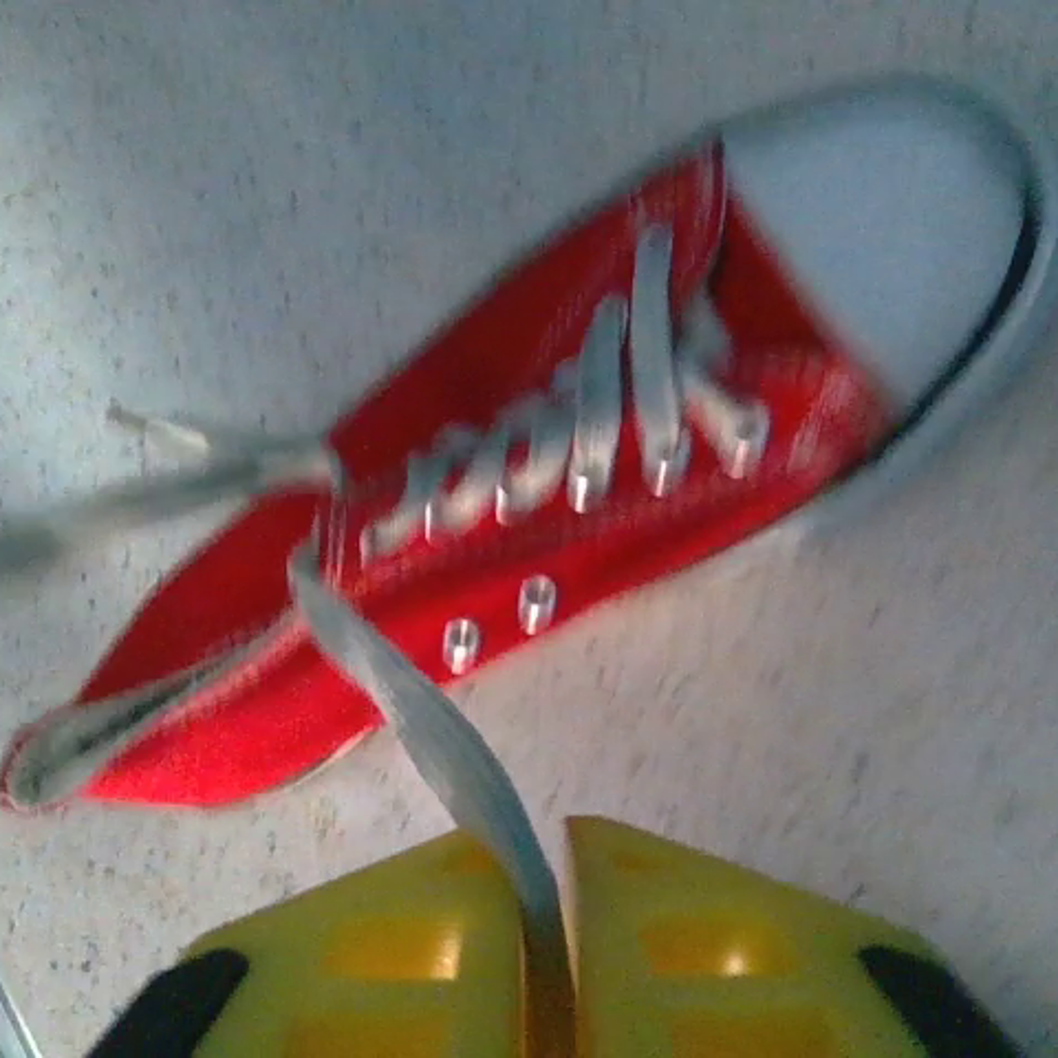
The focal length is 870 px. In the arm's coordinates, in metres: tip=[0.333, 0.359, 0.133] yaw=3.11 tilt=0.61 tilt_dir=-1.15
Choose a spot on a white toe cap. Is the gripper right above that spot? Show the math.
White toe cap: at (887, 192)
Going straight down, the gripper lands at: (691, 721)
Offset right in the image ~ 0.045 m
Offset up in the image ~ 0.103 m
Image right, in the arm's axes = (cos(yaw), sin(yaw)) = (cos(3.11), sin(3.11)) = (-1.000, 0.032)
Image up, in the arm's axes = (-sin(yaw), cos(yaw)) = (-0.032, -1.000)
Move = offset right * image right + offset up * image up = 0.045 * (-1.000, 0.032) + 0.103 * (-0.032, -1.000) = (-0.048, -0.102) m
New position = tip + move = (0.333, 0.359) + (-0.048, -0.102) = (0.285, 0.257) m
Distance to move = sqrt((-0.048)**2 + (-0.102)**2) = 0.113 m
Lined up (within 0.02 m)? 0.113 >= 0.02, so no
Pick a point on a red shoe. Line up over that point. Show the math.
Red shoe: at (739, 347)
Going straight down, the gripper lands at: (691, 721)
Offset right in the image ~ 0.017 m
Offset up in the image ~ 0.079 m
Image right, in the arm's axes = (cos(yaw), sin(yaw)) = (cos(3.11), sin(3.11)) = (-1.000, 0.032)
Image up, in the arm's axes = (-sin(yaw), cos(yaw)) = (-0.032, -1.000)
Move = offset right * image right + offset up * image up = 0.017 * (-1.000, 0.032) + 0.079 * (-0.032, -1.000) = (-0.020, -0.078) m
New position = tip + move = (0.333, 0.359) + (-0.020, -0.078) = (0.313, 0.281) m
Distance to move = sqrt((-0.020)**2 + (-0.078)**2) = 0.081 m
Lined up already (within 0.02 m)? 0.081 >= 0.02, so no
